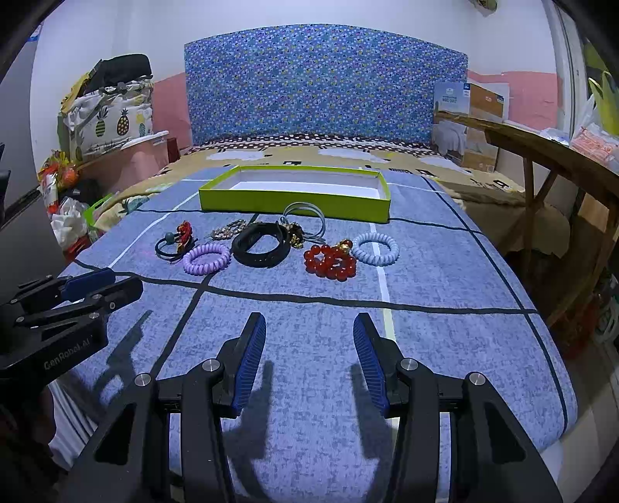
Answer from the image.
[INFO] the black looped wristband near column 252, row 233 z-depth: 25 cm
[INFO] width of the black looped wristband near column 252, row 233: 6 cm
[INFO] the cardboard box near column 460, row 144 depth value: 102 cm
